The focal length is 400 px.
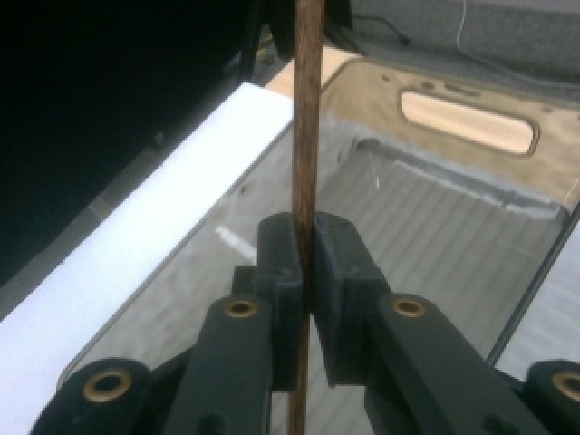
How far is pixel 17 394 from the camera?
274 mm

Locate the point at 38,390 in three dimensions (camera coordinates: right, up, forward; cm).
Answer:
(-18.1, -12.5, 27.2)

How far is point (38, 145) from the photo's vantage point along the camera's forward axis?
98.3 cm

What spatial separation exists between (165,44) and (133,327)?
1.13 m

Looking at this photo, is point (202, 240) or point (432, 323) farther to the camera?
point (202, 240)

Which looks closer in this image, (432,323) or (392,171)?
(432,323)

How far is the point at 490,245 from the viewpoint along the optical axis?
0.810ft

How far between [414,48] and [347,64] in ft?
4.17

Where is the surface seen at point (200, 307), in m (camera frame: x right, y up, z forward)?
(-0.058, -0.058, 0.252)

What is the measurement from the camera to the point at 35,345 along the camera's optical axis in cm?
29.4

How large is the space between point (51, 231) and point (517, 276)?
1.24m

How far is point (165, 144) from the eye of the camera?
133.5cm

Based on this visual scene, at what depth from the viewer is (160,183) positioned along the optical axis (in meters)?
0.36

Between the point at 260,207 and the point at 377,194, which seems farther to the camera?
the point at 377,194

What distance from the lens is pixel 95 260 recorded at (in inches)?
12.91

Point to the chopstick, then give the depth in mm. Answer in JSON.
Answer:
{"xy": [305, 109], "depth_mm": 91}

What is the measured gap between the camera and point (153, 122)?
1242 mm

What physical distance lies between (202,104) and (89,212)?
53.2cm
